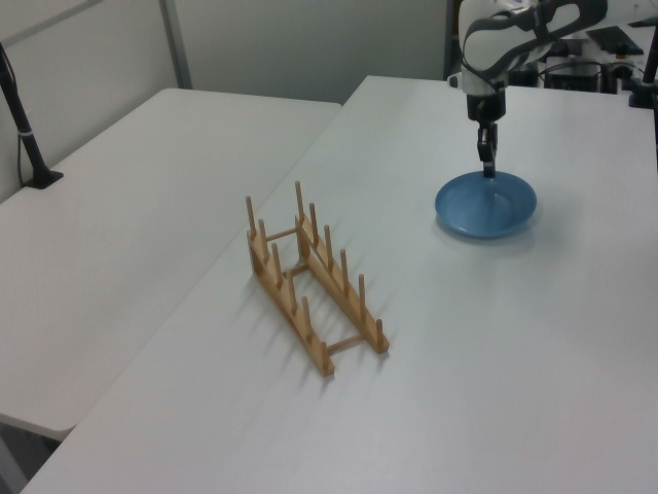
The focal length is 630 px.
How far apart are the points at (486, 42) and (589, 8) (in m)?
0.172
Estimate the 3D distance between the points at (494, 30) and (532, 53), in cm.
10.1
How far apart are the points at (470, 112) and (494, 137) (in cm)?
7.1
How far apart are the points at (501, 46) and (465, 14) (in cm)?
16.2
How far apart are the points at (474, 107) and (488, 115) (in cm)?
3.3
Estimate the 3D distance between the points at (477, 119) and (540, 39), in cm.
26.4
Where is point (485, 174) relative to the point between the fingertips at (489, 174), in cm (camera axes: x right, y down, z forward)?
-1.2, 0.2, -1.3
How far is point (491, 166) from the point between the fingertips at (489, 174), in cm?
3.0
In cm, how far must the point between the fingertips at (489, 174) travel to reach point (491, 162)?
3.7
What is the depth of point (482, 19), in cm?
115.4
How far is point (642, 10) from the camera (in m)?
0.924
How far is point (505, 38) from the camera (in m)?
1.037
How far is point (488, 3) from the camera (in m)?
1.143
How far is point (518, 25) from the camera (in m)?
1.015
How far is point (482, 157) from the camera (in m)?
1.279
